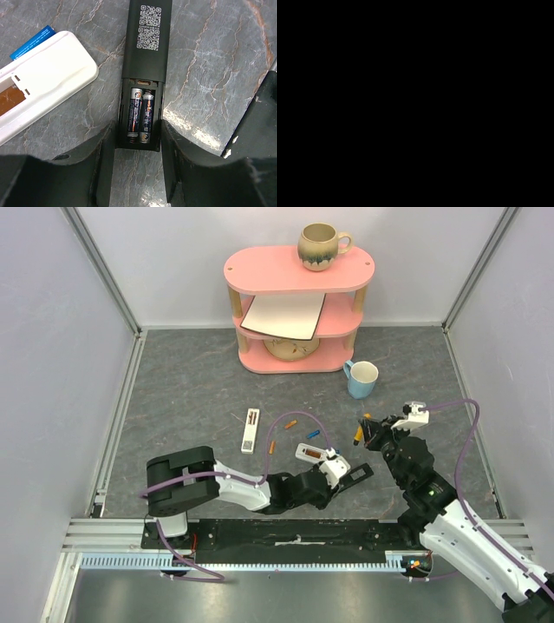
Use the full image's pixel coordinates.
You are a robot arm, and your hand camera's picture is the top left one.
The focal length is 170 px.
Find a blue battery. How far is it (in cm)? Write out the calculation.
Position in the image: (32, 41)
Endpoints: (11, 59), (52, 28)
Span in pixels = √((52 - 11)² + (59 - 28)²) = 51 px
Physical span ≈ 4.3 cm
Depth = focal length × physical span / span in pixels = 170 × 4.3 / 51 = 14.3 cm
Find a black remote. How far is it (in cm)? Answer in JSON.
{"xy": [145, 51], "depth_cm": 14.6}
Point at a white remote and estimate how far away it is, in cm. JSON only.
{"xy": [43, 82], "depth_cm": 13.1}
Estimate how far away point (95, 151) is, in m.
0.084
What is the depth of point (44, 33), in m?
0.146
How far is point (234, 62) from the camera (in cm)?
16.9
